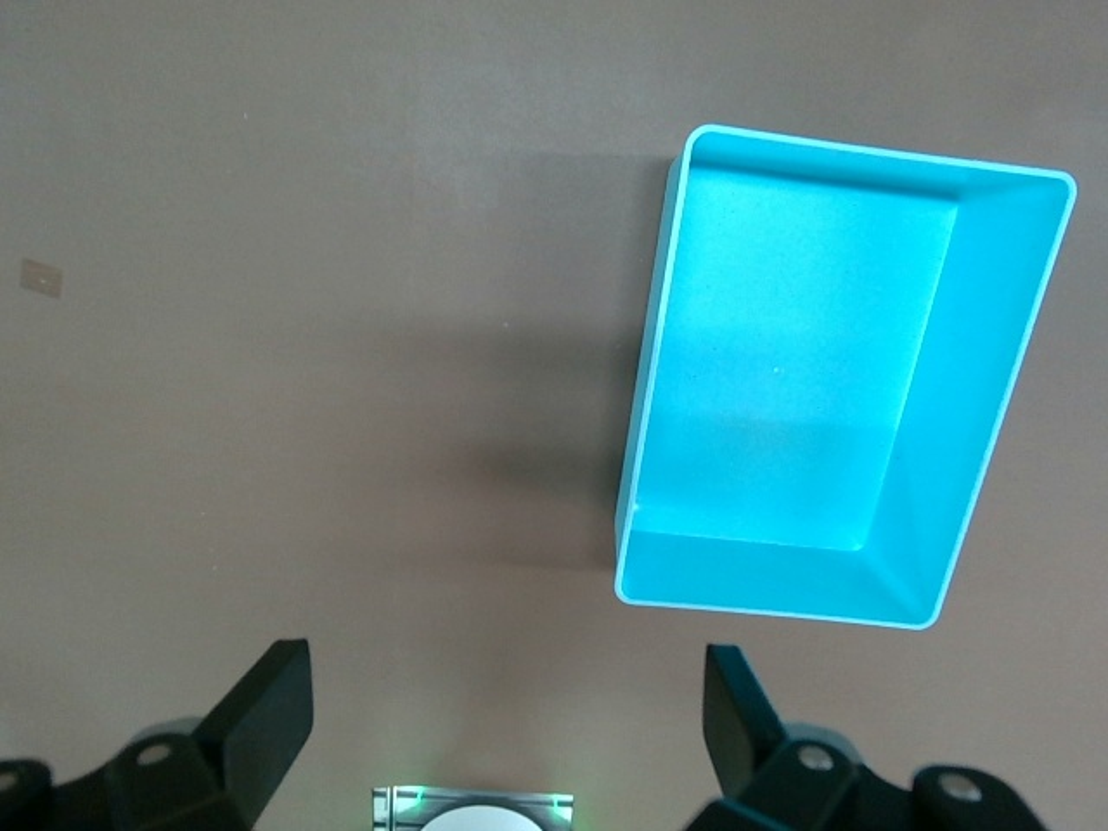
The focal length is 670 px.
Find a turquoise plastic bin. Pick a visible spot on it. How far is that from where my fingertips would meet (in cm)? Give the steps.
Where the fingertips would meet: pixel (514, 662), depth ≈ 16.4 cm
Turquoise plastic bin: pixel (849, 293), depth ≈ 51.5 cm
Ahead = object depth - fingertip depth = 51.5 - 16.4 = 35.1 cm
Right of the fingertips ≈ 23.5 cm
Down from the fingertips ≈ -15.6 cm
Distance = sqrt(ahead^2 + right^2 + down^2) = sqrt(35.1^2 + 23.5^2 + (-15.6)^2) = 45.0 cm
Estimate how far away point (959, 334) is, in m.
0.481
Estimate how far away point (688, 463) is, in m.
0.556
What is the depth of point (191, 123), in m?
0.474
